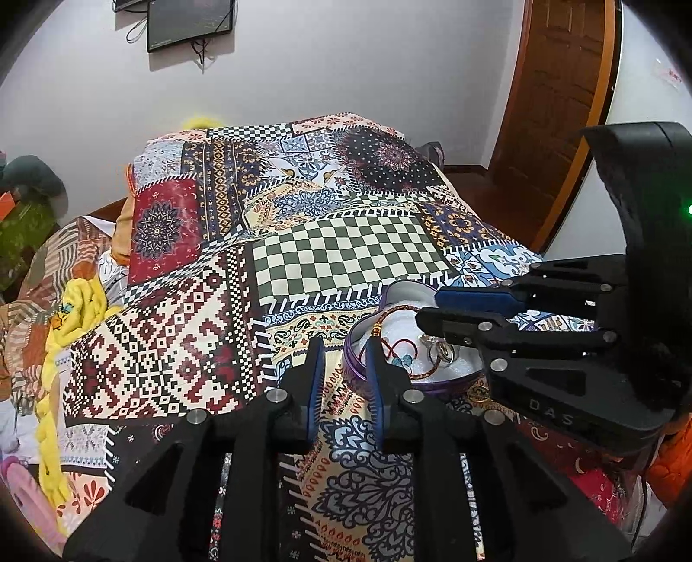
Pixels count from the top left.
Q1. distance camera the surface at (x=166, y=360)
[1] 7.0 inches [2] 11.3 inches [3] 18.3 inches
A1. 1

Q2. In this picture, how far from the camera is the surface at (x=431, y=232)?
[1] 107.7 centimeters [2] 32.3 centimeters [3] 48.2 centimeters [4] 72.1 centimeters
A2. 2

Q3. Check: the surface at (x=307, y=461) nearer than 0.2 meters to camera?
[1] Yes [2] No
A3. 1

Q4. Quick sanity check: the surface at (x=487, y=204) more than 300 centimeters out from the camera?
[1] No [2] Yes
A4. 1

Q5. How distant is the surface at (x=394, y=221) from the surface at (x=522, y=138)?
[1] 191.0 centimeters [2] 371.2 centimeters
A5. 1

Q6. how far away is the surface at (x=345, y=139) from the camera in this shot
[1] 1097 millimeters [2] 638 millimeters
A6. 2

